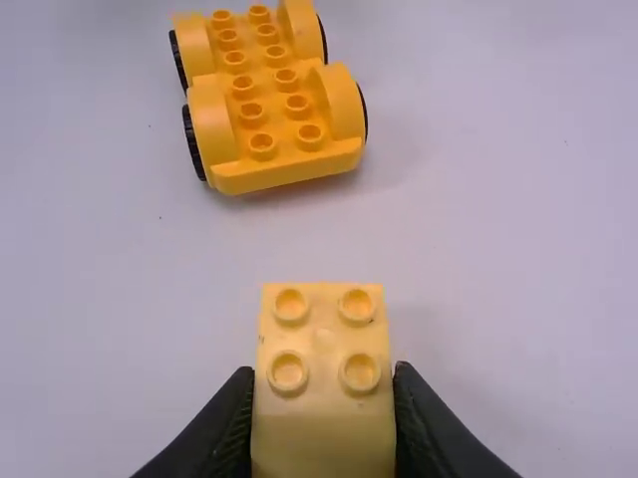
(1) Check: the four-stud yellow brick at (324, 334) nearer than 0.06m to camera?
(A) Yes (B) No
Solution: B
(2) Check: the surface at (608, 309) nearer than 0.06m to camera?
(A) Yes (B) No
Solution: B
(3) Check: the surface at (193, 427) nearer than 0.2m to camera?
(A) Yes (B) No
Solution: A
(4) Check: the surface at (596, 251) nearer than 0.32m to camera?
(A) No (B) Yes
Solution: B
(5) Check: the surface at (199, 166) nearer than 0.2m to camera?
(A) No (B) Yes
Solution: B
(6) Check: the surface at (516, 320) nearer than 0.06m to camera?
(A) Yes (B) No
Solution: B
